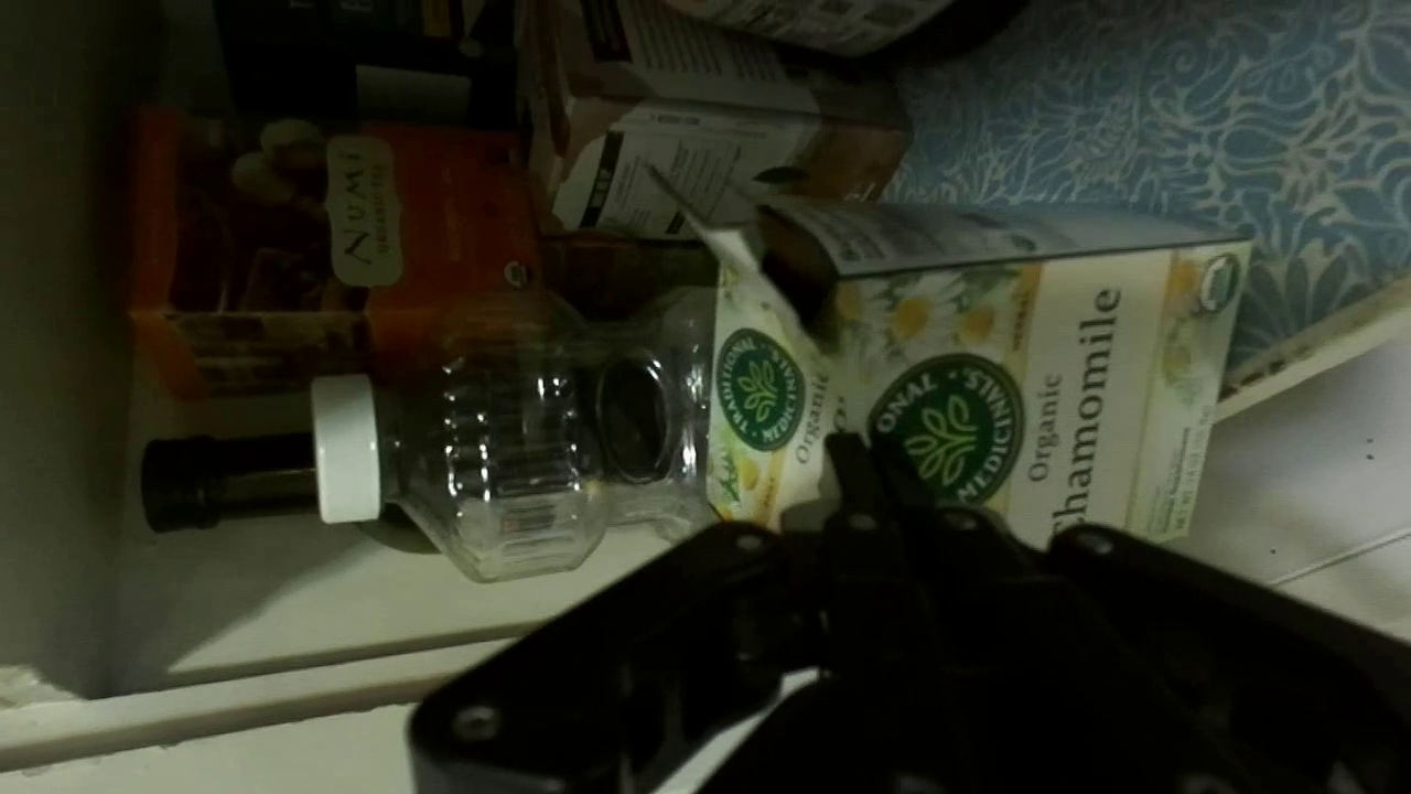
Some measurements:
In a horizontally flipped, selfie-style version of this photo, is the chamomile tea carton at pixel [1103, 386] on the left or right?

left

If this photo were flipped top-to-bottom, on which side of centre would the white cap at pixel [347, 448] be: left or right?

left

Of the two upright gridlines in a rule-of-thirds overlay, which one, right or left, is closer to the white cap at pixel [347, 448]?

left

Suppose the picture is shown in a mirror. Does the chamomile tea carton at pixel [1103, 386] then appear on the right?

no

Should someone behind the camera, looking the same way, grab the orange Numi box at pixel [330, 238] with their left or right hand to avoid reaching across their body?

left

